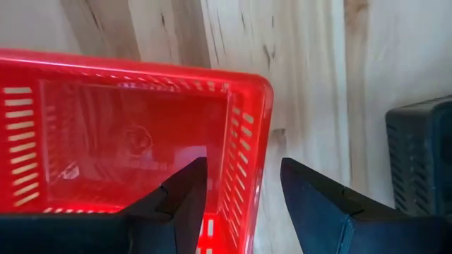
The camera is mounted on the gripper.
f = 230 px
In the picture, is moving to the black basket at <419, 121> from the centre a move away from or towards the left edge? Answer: away from
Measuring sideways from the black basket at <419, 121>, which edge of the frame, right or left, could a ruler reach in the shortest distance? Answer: right
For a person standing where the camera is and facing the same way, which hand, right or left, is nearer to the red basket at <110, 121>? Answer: left
